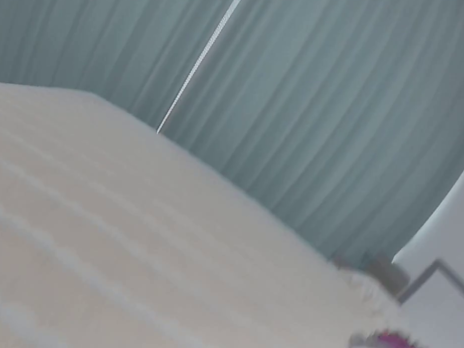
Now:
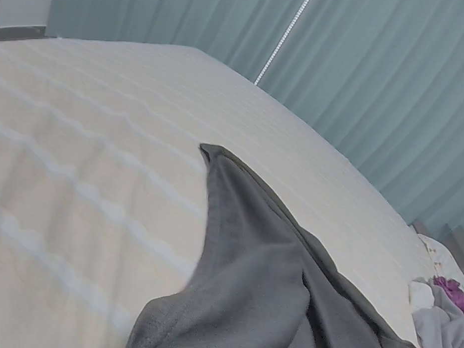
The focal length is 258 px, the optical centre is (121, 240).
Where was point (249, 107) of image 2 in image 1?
[136, 153]
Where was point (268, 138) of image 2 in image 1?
[152, 192]
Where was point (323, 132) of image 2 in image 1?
[232, 175]
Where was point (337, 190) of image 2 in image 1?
[249, 247]
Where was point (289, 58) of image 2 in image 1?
[194, 101]
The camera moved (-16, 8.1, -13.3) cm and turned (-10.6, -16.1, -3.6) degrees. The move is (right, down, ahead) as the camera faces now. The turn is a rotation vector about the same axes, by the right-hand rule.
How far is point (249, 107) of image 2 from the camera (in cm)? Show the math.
Match in image 1: (136, 153)
Lens distortion: too large to triangulate
Depth by eye: about 65.7 cm
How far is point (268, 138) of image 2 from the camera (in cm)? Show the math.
Match in image 1: (152, 192)
Lens distortion: too large to triangulate
Depth by eye: about 53.2 cm
